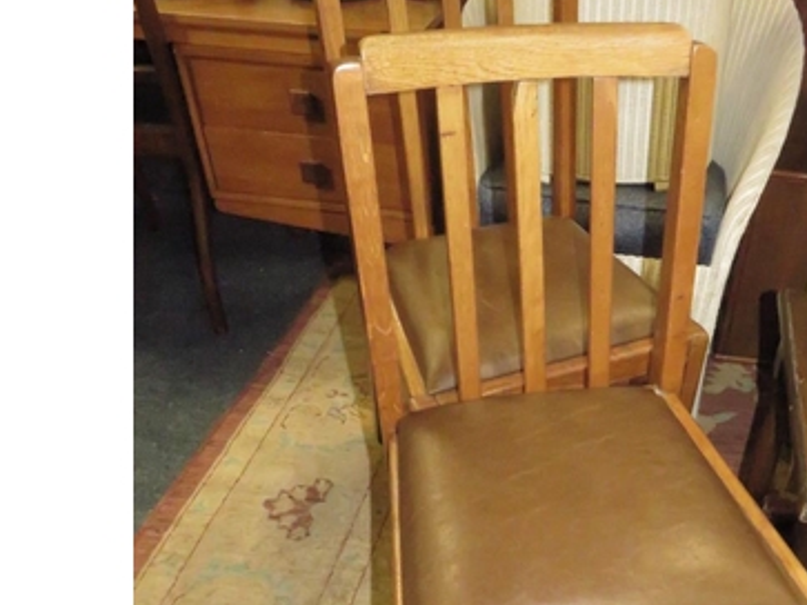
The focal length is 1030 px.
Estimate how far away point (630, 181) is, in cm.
172.5
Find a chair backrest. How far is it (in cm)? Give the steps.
Pixel: (525, 225)
Opposite edges: (387, 434), (605, 25)
Size in pixels = √((605 - 387)² + (434 - 25)²) = 463 px
Actual size ≈ 48.8 cm
Depth = focal length · actual size / size in pixels = 1030 · 48.8 / 463 = 108.6 cm
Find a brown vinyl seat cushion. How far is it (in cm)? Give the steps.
Pixel: (568, 539)
Opposite edges: (403, 534), (759, 539)
Size in pixels = √((759 - 403)² + (539 - 534)²) = 356 px
Actual size ≈ 37.7 cm
Depth = focal length · actual size / size in pixels = 1030 · 37.7 / 356 = 109.1 cm
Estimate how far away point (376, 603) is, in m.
1.601
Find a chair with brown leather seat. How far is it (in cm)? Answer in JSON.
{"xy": [561, 472], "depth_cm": 115.1}
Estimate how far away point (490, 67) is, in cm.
106.2
